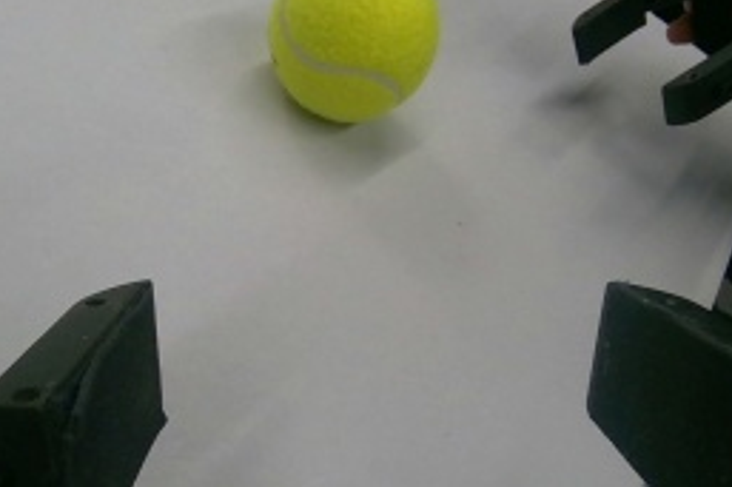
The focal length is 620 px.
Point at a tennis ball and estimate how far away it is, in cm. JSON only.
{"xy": [351, 32], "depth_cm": 21.4}
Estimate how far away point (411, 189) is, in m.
0.26
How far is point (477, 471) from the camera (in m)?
0.20
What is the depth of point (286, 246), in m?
0.22
